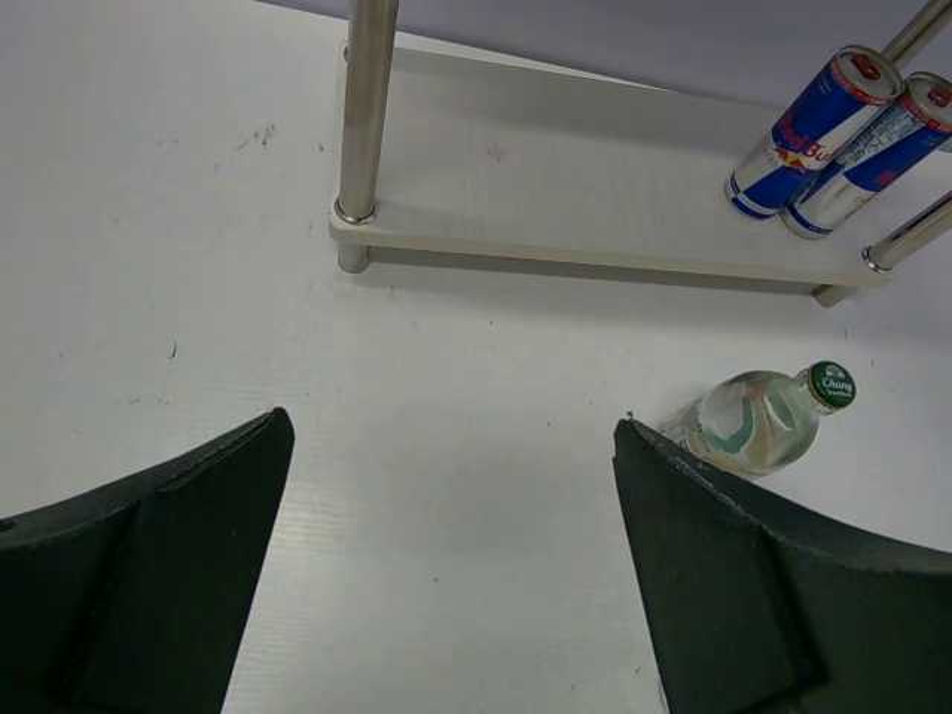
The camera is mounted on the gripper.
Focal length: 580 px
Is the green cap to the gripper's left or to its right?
right
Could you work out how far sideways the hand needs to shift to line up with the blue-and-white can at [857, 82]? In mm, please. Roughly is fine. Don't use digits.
two hundred sixty-five millimetres to the right
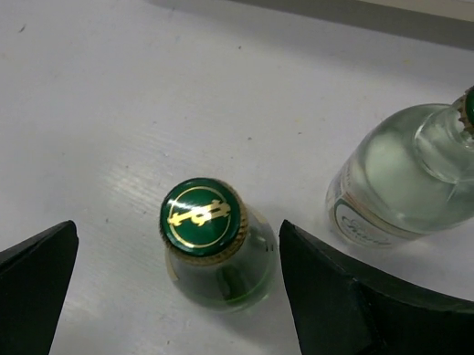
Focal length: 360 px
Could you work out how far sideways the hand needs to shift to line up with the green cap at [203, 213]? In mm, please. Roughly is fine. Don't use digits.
ten millimetres to the right
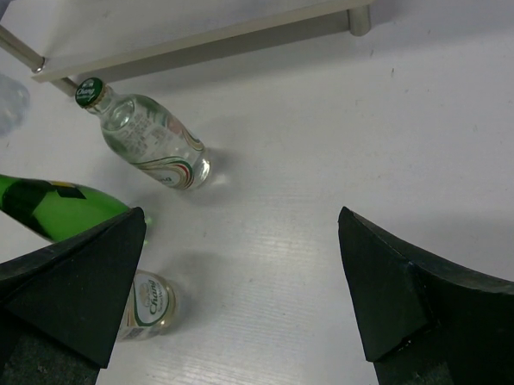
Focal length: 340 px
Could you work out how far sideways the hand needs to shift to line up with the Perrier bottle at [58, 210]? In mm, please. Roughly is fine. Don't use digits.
one hundred sixty-nine millimetres to the left
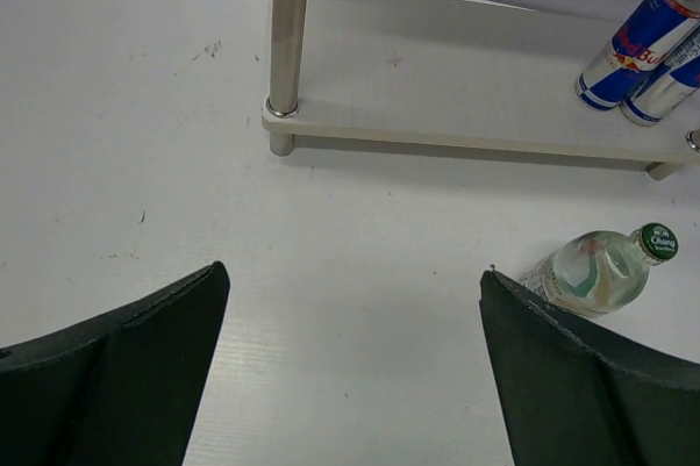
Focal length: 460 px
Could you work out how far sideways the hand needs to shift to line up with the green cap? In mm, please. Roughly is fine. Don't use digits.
two hundred millimetres to the right
